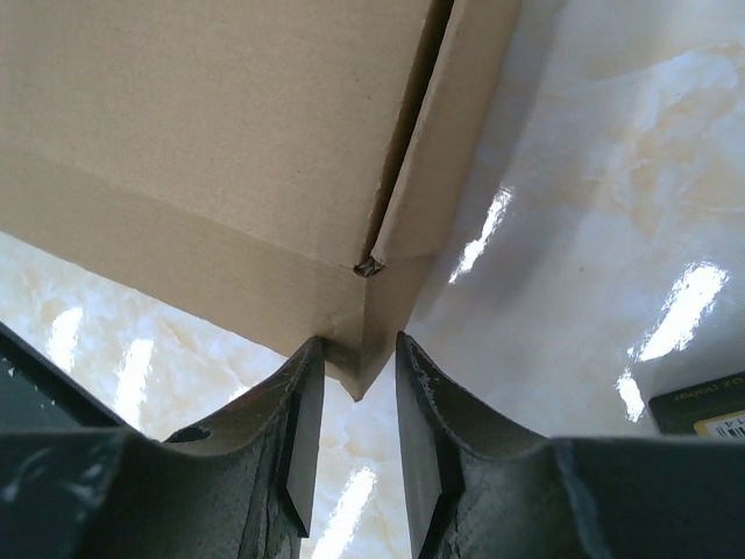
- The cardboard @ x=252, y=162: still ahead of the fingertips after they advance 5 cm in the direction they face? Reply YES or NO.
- NO
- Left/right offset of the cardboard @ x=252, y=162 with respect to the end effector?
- Maybe 0.028 m to the left.
